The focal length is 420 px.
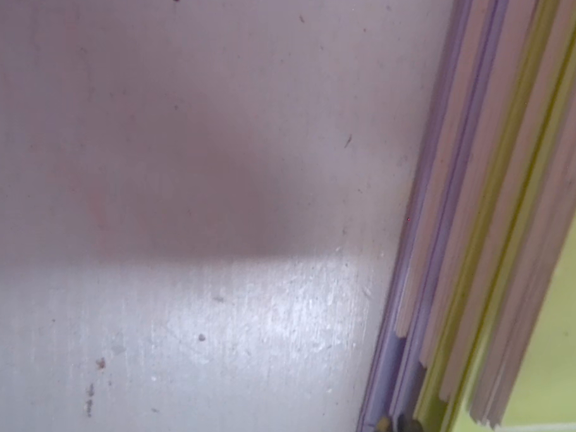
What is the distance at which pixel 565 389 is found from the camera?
0.276 ft

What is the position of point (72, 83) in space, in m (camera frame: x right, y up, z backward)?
(-0.046, 0.028, -0.109)

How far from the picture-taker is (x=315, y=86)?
0.113 meters

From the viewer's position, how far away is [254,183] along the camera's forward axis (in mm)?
120

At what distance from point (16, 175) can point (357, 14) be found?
8.8 cm

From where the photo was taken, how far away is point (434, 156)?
116 mm

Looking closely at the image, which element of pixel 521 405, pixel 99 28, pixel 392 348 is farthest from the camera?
pixel 392 348

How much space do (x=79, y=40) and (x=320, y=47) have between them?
5.4 cm

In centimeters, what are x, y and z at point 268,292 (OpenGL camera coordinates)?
(-0.4, -2.1, -13.0)

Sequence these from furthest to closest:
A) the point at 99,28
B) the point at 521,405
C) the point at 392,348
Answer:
the point at 392,348 > the point at 99,28 > the point at 521,405

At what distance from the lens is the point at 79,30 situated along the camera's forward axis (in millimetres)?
106

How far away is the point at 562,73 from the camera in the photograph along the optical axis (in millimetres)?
76

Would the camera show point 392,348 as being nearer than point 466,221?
No

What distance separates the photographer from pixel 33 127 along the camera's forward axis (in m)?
0.112

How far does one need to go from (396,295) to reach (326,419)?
0.049m

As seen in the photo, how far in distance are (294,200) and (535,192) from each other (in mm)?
65

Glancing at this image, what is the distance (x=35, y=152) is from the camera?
11.4 cm

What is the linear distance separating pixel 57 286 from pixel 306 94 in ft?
0.253

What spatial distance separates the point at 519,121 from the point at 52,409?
141mm

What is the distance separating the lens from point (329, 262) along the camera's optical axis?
0.129m

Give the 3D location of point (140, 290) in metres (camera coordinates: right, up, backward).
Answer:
(-0.037, -0.018, -0.126)

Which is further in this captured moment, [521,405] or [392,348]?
[392,348]
